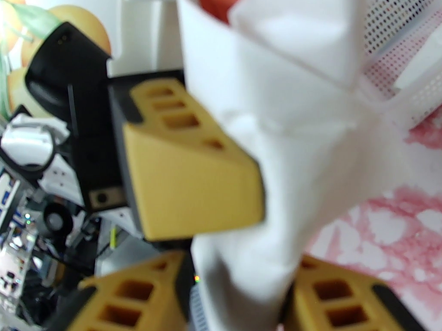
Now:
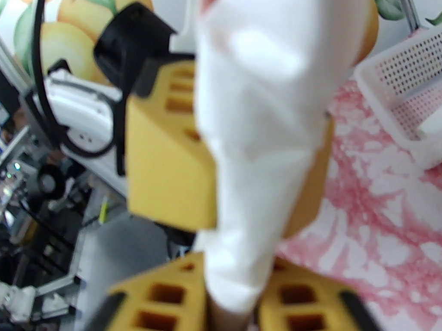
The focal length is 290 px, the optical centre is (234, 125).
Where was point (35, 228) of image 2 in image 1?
[63, 268]
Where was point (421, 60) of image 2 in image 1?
[385, 12]
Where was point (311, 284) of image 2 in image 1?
on the gripper
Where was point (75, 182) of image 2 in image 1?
[86, 214]
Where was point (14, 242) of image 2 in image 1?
[46, 285]
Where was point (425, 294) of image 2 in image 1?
[430, 270]
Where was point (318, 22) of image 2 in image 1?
moved
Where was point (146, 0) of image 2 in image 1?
[98, 25]
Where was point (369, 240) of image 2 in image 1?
[360, 219]
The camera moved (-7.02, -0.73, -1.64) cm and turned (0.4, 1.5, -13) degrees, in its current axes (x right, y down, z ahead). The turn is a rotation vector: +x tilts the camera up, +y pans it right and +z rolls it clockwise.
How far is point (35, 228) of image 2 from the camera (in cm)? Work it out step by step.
Same point in image 1: (63, 268)
Lens distortion: too large to triangulate
Depth by eye ≈ 229.0 cm
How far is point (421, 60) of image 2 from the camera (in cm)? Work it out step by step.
Same point in image 1: (385, 12)
Lens distortion: too large to triangulate
Depth by eye ≈ 47.7 cm
